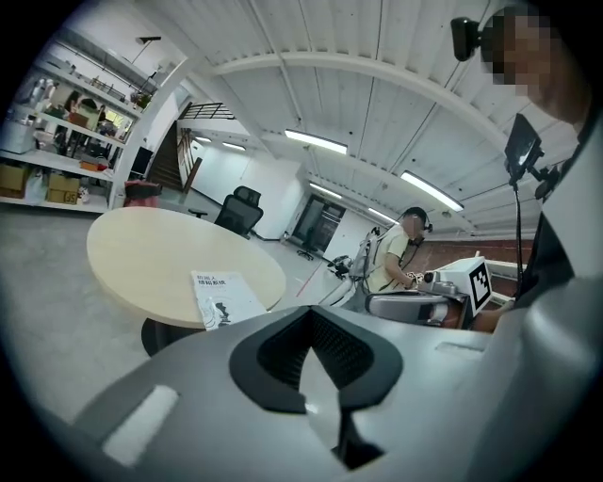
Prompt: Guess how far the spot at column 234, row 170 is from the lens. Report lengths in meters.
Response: 4.49 m

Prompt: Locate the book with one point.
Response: column 225, row 298

